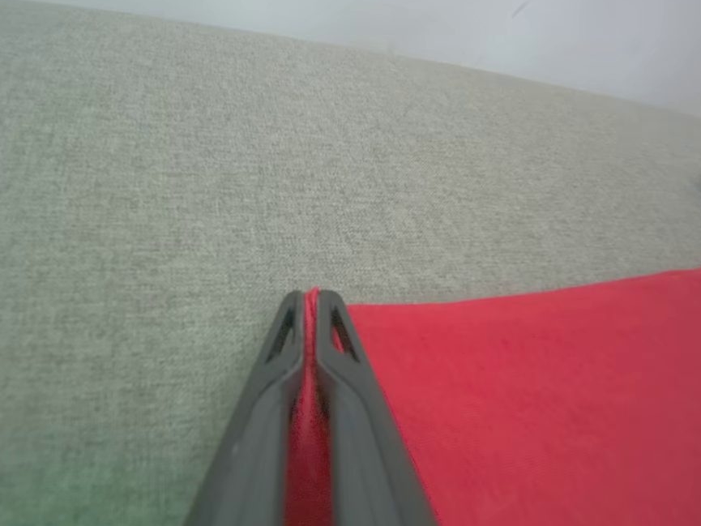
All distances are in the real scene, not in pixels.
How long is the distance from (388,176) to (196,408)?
105 mm

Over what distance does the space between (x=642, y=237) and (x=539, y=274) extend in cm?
7.5

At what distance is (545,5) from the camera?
1.323 ft

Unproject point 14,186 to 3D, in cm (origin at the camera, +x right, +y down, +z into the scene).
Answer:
(-9.1, -2.1, 9.6)

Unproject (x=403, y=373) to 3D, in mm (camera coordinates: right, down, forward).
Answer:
(13, 27, 100)

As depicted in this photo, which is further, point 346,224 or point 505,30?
point 505,30

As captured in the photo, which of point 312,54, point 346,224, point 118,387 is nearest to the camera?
point 118,387

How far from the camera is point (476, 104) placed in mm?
220

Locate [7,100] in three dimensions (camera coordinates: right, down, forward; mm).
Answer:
(-111, -53, 113)

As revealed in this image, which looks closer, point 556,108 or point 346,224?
point 346,224

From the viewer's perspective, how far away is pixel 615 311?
0.457ft

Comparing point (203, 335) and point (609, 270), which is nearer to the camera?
point (203, 335)

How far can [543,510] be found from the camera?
0.090m

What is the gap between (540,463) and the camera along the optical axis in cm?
9.7

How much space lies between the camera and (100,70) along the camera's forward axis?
0.451ft

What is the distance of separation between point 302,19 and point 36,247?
13.21 inches

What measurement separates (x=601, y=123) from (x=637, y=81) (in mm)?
348

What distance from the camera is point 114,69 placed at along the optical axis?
14.1 centimetres

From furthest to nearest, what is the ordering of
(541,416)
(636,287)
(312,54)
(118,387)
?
1. (312,54)
2. (636,287)
3. (541,416)
4. (118,387)

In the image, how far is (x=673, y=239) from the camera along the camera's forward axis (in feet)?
0.625

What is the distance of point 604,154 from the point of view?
22.9cm

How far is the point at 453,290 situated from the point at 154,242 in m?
0.088

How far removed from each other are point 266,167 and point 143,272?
5.6 centimetres
